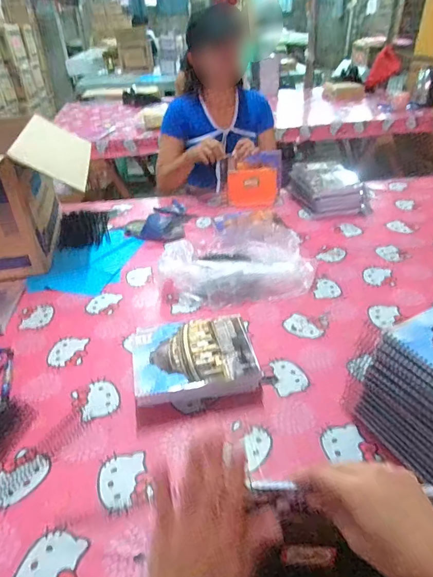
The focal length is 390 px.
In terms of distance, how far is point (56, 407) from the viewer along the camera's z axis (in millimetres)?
646

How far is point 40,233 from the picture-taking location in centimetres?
102.1

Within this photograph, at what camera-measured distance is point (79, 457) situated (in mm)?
572

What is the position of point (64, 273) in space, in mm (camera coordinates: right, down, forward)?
(-386, -38, 997)

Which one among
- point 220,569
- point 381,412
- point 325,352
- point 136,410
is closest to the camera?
point 220,569

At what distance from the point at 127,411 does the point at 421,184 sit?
1309mm

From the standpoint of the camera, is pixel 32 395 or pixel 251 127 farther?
pixel 251 127

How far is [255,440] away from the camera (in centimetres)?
58.5

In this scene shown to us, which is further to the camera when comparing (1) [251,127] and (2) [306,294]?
(1) [251,127]

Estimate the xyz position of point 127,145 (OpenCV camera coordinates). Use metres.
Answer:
(-0.496, -0.797, 2.201)

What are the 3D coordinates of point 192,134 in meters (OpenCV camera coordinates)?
(-0.086, -0.553, 1.414)

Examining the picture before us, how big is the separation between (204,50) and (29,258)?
904mm

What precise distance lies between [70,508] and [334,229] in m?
0.97

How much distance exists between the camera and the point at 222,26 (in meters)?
1.27

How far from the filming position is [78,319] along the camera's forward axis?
84.6 centimetres

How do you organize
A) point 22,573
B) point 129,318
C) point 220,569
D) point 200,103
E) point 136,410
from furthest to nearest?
1. point 200,103
2. point 129,318
3. point 136,410
4. point 22,573
5. point 220,569

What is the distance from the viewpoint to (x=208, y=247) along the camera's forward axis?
3.303 ft

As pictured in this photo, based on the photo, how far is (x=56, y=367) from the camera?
72.6 cm

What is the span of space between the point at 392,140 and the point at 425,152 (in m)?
0.22

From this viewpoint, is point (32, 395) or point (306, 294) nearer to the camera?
point (32, 395)

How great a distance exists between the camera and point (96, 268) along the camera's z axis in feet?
3.35

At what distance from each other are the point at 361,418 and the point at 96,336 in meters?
0.51

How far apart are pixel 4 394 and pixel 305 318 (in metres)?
0.58
